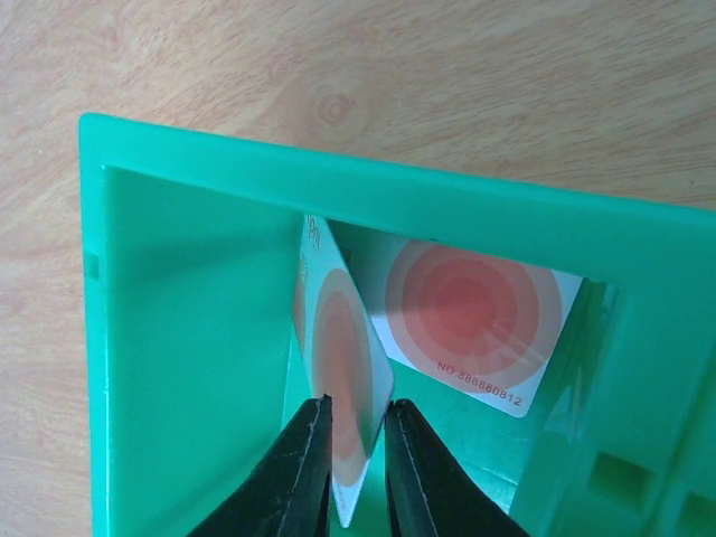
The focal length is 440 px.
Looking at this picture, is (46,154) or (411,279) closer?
(411,279)

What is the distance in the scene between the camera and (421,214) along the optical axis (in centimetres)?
6.4

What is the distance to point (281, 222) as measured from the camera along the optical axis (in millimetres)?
151

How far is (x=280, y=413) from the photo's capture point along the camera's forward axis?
18.4 centimetres

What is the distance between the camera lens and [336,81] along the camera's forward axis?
151mm

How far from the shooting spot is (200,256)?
0.407ft

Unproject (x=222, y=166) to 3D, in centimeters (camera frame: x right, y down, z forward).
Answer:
(-2.4, -1.8, 7.9)

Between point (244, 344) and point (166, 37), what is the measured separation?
5.32 inches

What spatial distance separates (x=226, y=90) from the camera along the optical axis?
0.571 ft

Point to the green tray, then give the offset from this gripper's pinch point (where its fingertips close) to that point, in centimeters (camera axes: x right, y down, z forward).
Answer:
(336,185), offset (-0.4, -4.6, -2.6)

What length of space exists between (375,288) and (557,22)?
0.09 metres

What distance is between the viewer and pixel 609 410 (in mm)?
56

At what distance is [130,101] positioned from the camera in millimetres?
203

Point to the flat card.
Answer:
(476, 319)

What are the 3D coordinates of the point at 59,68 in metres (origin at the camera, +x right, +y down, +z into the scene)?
(-0.152, -0.101, 0.224)

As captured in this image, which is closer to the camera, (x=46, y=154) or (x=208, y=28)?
(x=208, y=28)

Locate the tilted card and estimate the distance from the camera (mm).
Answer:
(336,336), 118 mm

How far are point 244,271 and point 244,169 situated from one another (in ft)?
0.23

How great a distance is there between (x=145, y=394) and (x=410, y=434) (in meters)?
0.08

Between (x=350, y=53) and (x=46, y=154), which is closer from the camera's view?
(x=350, y=53)
